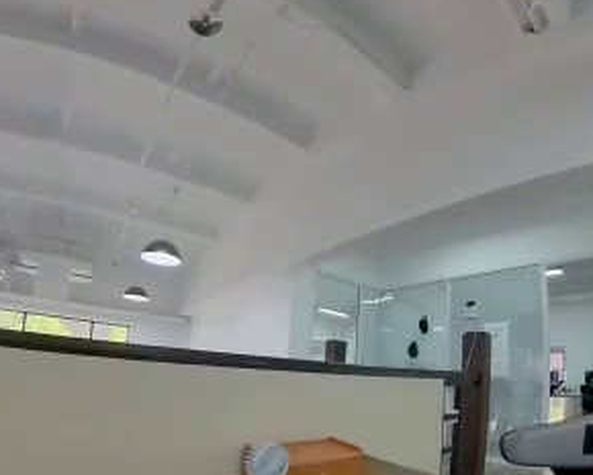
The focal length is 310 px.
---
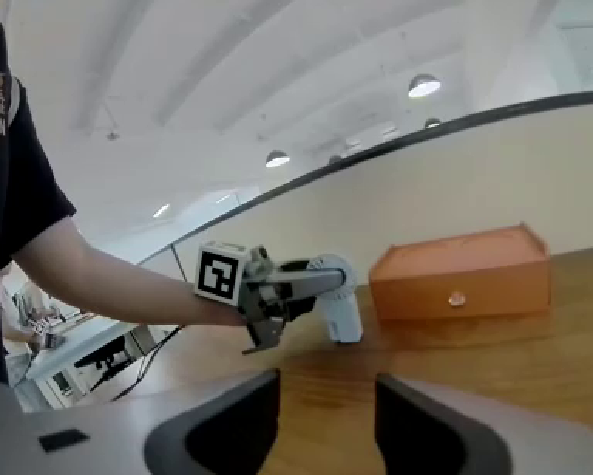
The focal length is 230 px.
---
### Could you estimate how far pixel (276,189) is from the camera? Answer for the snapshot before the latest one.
Somewhere near 4.65 m.

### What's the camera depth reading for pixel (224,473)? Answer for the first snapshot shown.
Maybe 0.55 m.

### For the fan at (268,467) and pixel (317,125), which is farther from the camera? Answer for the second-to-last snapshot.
That's pixel (317,125).

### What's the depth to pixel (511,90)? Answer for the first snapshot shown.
1.99 m, roughly.

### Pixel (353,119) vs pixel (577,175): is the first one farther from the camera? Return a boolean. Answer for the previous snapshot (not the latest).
True

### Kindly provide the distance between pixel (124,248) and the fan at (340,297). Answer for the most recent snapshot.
Estimated: 5.87 m.

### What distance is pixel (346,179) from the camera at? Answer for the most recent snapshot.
It's roughly 0.47 m from the lens.

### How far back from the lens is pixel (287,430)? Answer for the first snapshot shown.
It's about 0.67 m away.

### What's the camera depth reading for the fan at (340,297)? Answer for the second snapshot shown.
It's about 0.30 m away.

